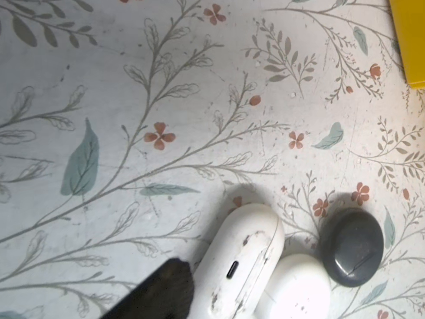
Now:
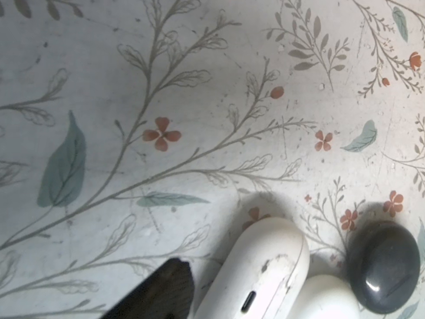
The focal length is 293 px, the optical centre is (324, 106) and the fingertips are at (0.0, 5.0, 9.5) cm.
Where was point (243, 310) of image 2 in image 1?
[228, 277]
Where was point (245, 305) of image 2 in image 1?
[229, 273]
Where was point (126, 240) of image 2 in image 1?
[131, 223]
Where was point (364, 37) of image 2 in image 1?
[329, 52]
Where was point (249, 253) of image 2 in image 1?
[233, 230]
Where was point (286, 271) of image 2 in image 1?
[263, 245]
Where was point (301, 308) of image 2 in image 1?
[278, 279]
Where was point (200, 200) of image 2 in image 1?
[192, 190]
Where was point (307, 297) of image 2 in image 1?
[283, 270]
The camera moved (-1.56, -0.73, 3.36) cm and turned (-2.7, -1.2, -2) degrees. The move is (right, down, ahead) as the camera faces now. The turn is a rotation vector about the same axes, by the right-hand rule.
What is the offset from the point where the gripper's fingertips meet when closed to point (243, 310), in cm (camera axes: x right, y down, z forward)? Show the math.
Match in image 1: (228, 277)
Lens distortion: small
With the camera's turn undone = (228, 277) rotated by (2.7, 1.2, 2) degrees = (232, 255)
Disparity in y = 255 - 310 = -55 px
Pixels from centre = 255 - 106 = 149 px
Depth = (focal length * move down - pixels from centre * move ahead) / disparity = (293 * (-0.73) - 149 * 3.36) / (-55) = (-213.89 - 500.64) / (-55) = -714.53 / (-55) = 13.0 cm
Right of the camera ≈ -3.6 cm
Down from the camera ≈ 8.5 cm
From the fingertips = (right, down, depth) - fingertips = (-3.6, 8.5, 13.0) - (0.0, 5.0, 9.5) = (-3.6, 3.5, 3.5) cm
Between the fingers? no
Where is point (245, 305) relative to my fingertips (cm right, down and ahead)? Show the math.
Match in image 1: (229, 273)
Lens distortion: small
With the camera's turn undone = (229, 273) rotated by (2.7, 1.2, 2) degrees = (233, 251)
Disparity in y = 251 - 305 = -54 px
Pixels from centre = 251 - 106 = 145 px
Depth = (focal length * move down - pixels from centre * move ahead) / disparity = (293 * (-0.73) - 145 * 3.36) / (-54) = (-213.89 - 487.2) / (-54) = -701.09 / (-54) = 13.0 cm
Right of the camera ≈ -3.5 cm
Down from the camera ≈ 8.3 cm
From the fingertips = (right, down, depth) - fingertips = (-3.5, 8.3, 13.0) - (0.0, 5.0, 9.5) = (-3.5, 3.3, 3.5) cm
Between the fingers? no
